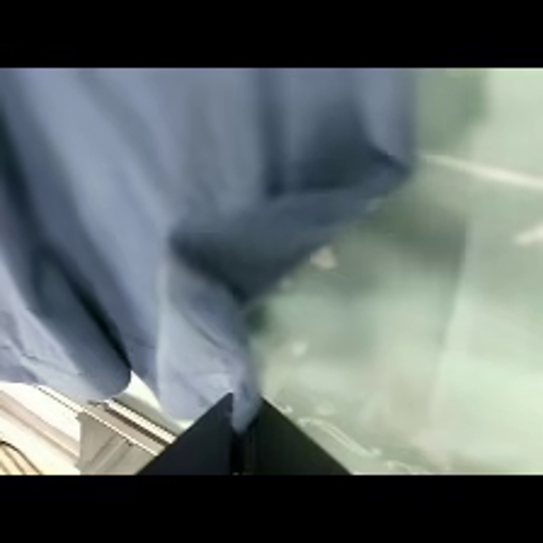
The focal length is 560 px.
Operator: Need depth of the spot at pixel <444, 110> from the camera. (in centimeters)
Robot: 11
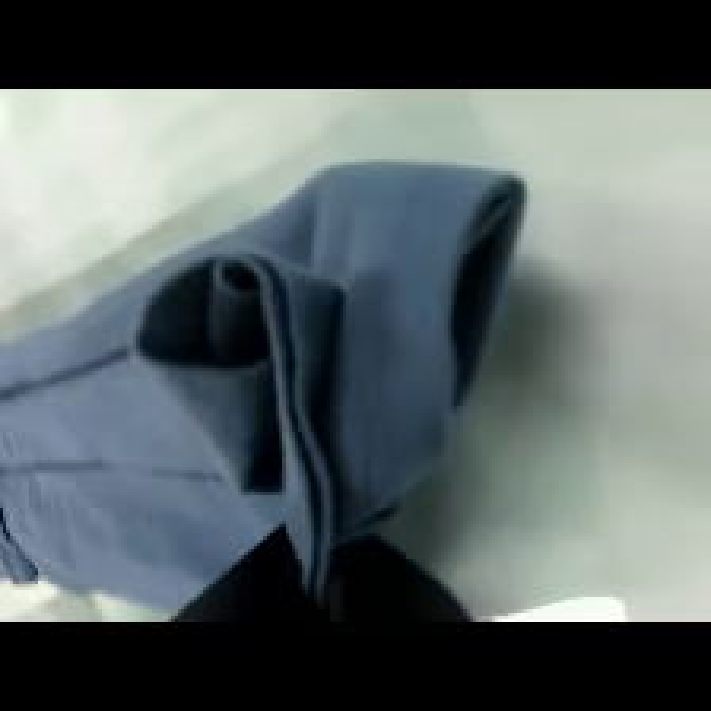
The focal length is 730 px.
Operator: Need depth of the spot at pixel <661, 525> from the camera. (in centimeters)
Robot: 16
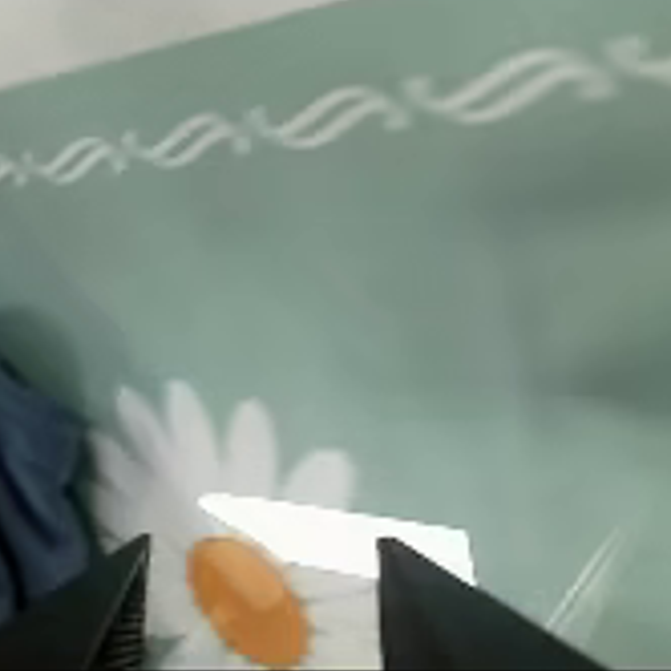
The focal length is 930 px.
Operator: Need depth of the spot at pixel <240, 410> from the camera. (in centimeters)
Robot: 22
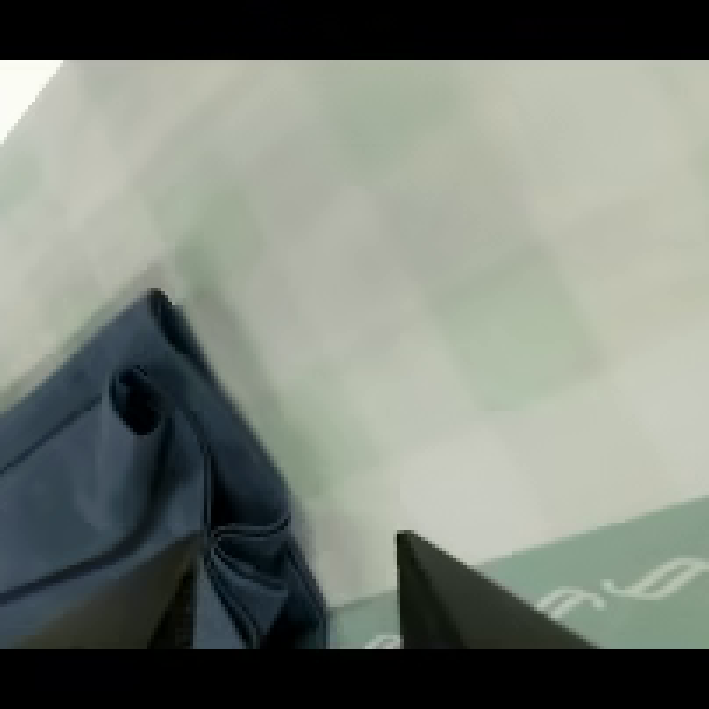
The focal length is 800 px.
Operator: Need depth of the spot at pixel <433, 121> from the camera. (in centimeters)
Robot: 24
